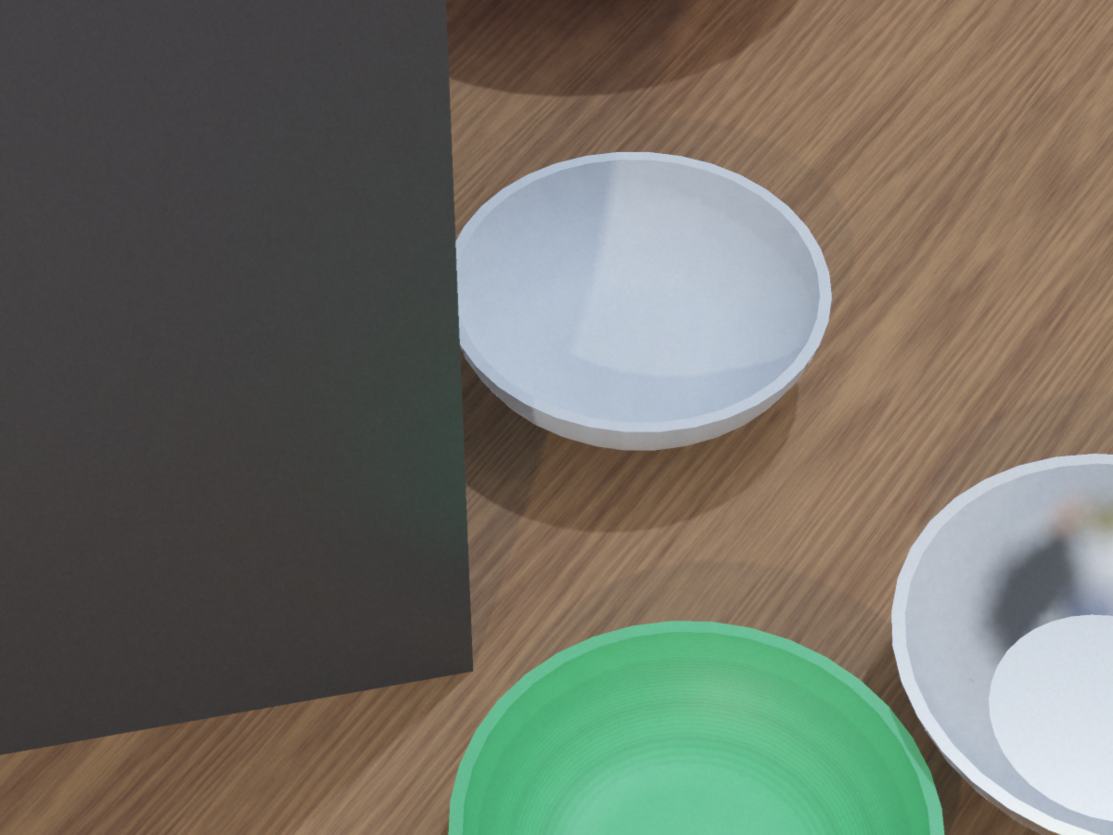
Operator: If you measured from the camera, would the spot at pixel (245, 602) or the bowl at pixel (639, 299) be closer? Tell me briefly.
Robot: The nearer one is the spot at pixel (245, 602).
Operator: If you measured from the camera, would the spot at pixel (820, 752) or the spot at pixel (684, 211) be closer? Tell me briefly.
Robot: The nearer one is the spot at pixel (820, 752).
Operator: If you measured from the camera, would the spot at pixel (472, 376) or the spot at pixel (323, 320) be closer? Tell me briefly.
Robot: The nearer one is the spot at pixel (323, 320).
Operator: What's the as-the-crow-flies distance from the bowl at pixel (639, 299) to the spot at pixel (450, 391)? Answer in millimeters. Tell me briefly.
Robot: Somewhere around 160 millimeters.
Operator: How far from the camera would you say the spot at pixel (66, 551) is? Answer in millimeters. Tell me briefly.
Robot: Its depth is about 494 millimeters.
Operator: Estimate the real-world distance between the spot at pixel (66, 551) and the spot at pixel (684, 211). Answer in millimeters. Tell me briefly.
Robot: I'd say 216 millimeters.
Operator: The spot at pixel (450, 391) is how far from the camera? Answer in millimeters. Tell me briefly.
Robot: Roughly 482 millimeters from the viewpoint.
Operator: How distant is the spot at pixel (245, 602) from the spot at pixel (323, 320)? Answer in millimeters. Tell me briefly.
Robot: I get 90 millimeters.
